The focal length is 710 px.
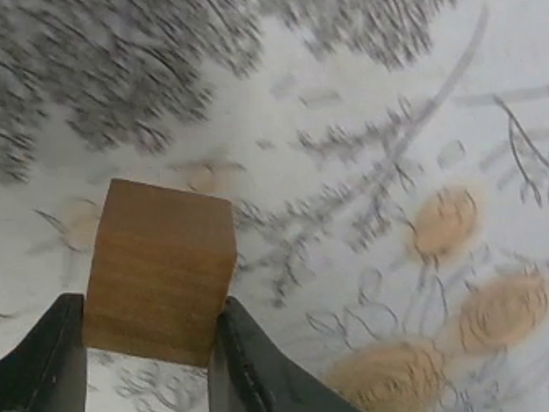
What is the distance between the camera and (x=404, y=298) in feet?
0.67

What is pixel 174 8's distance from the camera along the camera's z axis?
14.9 cm

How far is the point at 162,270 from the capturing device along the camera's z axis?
0.13 m

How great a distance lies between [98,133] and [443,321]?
0.12 m

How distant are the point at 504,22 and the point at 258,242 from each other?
0.250 ft

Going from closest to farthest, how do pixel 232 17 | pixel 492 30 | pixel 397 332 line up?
pixel 232 17, pixel 492 30, pixel 397 332

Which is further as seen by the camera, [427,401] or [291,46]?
[427,401]

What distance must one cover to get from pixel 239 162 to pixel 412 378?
93 mm

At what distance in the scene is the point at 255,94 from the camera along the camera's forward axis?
16.3 centimetres

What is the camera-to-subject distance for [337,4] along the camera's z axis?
15.9 centimetres

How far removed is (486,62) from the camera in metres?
0.18

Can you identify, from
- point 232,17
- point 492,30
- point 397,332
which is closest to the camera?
point 232,17

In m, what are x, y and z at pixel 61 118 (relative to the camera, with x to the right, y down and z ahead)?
(-0.047, -0.019, 0.151)

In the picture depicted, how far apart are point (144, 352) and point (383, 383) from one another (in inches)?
4.03

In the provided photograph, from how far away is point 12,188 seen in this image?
0.509ft

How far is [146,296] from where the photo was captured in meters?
0.13

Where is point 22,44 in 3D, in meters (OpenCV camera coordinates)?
(-0.053, -0.034, 0.142)

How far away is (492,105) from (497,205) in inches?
1.14

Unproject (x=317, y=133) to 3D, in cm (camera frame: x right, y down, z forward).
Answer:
(0.9, -1.7, 17.2)

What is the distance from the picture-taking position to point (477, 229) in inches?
7.85

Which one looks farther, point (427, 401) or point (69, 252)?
point (427, 401)

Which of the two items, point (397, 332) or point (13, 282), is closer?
point (13, 282)
